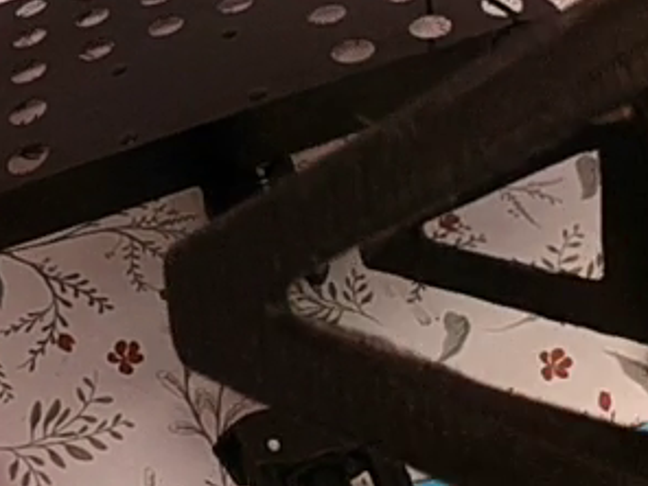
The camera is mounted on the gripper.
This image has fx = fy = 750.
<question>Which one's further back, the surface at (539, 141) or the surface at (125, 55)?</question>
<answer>the surface at (125, 55)</answer>
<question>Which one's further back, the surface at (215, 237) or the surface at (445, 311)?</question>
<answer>the surface at (445, 311)</answer>
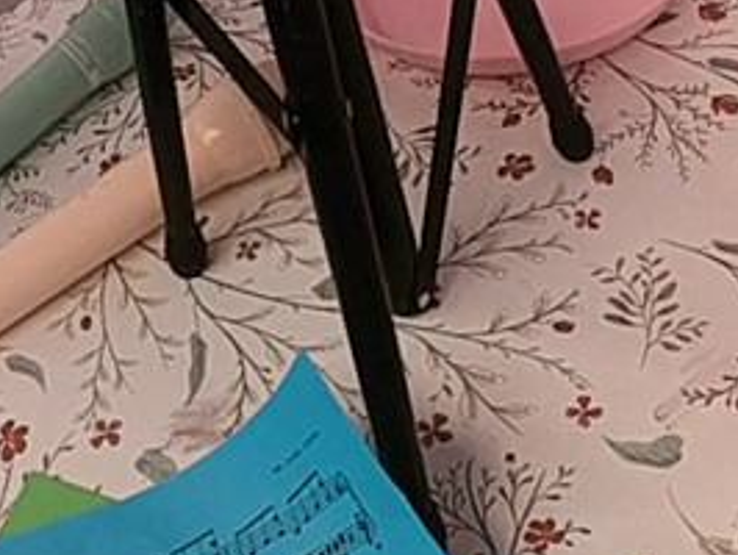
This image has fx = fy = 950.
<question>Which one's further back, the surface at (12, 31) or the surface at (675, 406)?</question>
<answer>the surface at (12, 31)</answer>
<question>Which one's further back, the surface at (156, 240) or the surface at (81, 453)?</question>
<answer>the surface at (156, 240)</answer>
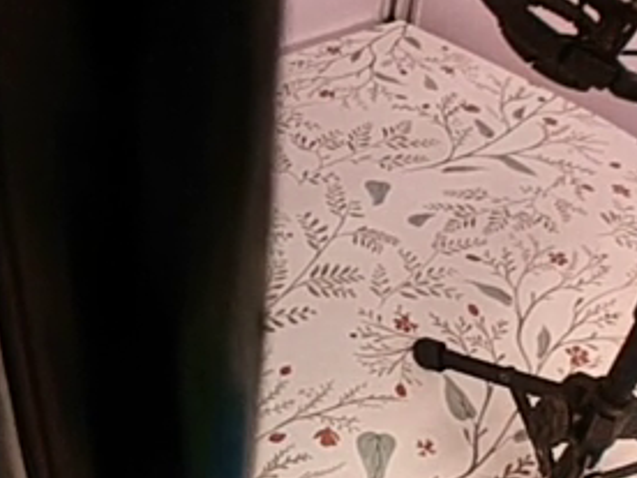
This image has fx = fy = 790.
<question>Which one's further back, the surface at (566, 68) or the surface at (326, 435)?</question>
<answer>the surface at (326, 435)</answer>
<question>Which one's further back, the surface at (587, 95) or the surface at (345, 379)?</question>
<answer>the surface at (587, 95)</answer>
